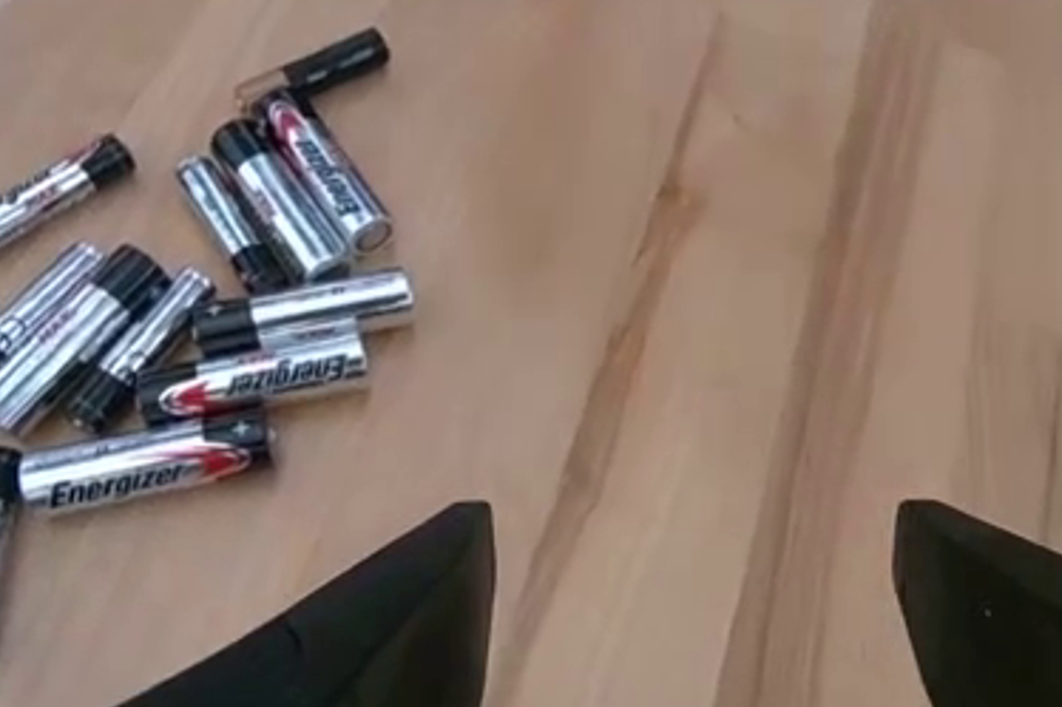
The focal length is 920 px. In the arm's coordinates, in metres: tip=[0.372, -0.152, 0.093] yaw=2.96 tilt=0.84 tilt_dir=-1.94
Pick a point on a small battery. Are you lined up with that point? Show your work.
Small battery: at (86, 475)
Where the gripper would land if it went straight down: (566, 687)
Error right in the picture ≈ -0.105 m
Error up in the picture ≈ 0.040 m
Picture right, in the arm's axes = (cos(yaw), sin(yaw)) = (cos(2.96), sin(2.96)) = (-0.984, 0.181)
Picture up, in the arm's axes = (-sin(yaw), cos(yaw)) = (-0.181, -0.984)
Move = error right * picture right + error up * picture up = -0.105 * (-0.984, 0.181) + 0.040 * (-0.181, -0.984) = (0.096, -0.058) m
Target = tip + move = (0.372, -0.152) + (0.096, -0.058) = (0.468, -0.210) m
Distance to move = sqrt(0.096^2 + (-0.058)^2) = 0.112 m
Lined up (within 0.02 m)? 0.112 >= 0.02, so no
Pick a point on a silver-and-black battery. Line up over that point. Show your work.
Silver-and-black battery: at (112, 302)
Where the gripper would land if it went straight down: (566, 687)
Error right in the picture ≈ -0.107 m
Error up in the picture ≈ 0.080 m
Picture right, in the arm's axes = (cos(yaw), sin(yaw)) = (cos(2.96), sin(2.96)) = (-0.984, 0.181)
Picture up, in the arm's axes = (-sin(yaw), cos(yaw)) = (-0.181, -0.984)
Move = error right * picture right + error up * picture up = -0.107 * (-0.984, 0.181) + 0.080 * (-0.181, -0.984) = (0.091, -0.098) m
Target = tip + move = (0.372, -0.152) + (0.091, -0.098) = (0.463, -0.250) m
Distance to move = sqrt(0.091^2 + (-0.098)^2) = 0.134 m
Already lined up (within 0.02 m)? 0.134 >= 0.02, so no
